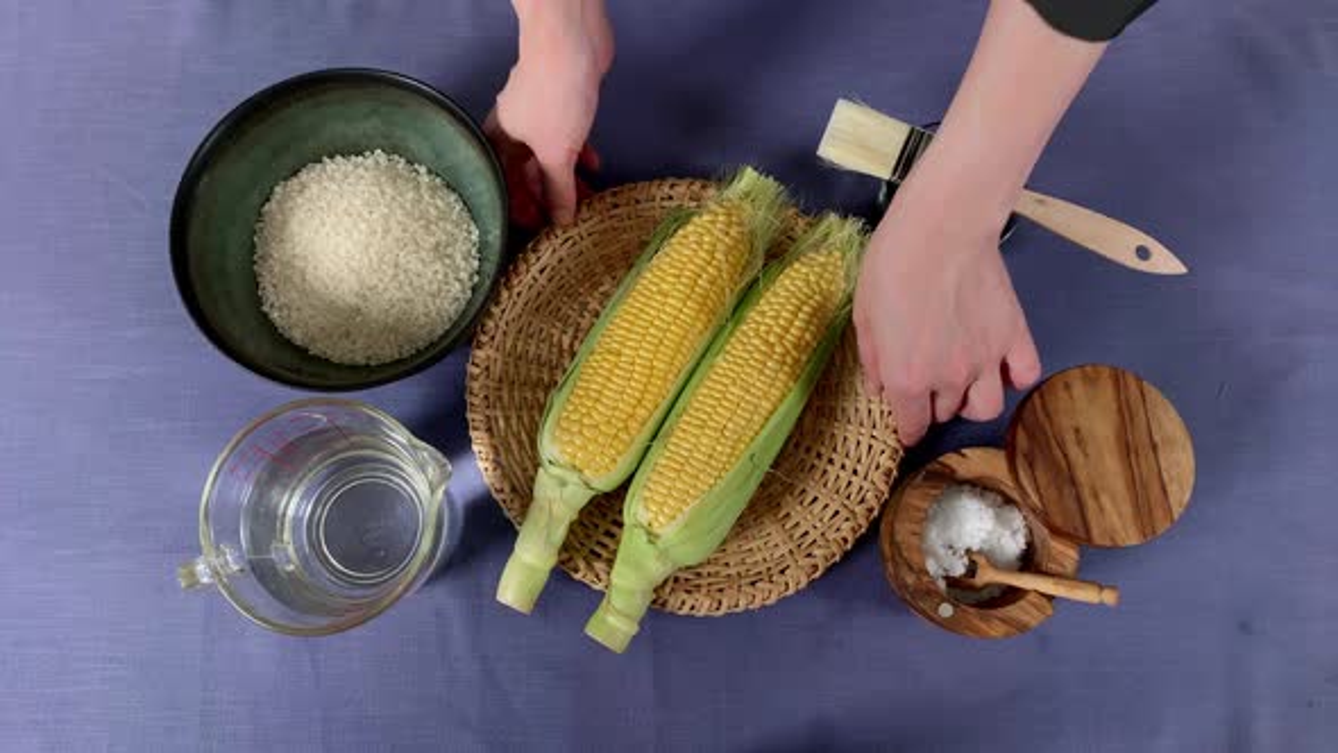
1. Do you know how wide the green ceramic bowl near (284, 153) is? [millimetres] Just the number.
165
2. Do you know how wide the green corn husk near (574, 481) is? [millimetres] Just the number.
50
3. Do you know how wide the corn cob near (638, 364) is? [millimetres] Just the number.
52
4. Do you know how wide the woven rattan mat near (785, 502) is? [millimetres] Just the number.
220
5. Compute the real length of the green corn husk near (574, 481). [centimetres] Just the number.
24.3
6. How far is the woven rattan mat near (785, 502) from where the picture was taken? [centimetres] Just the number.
63.5
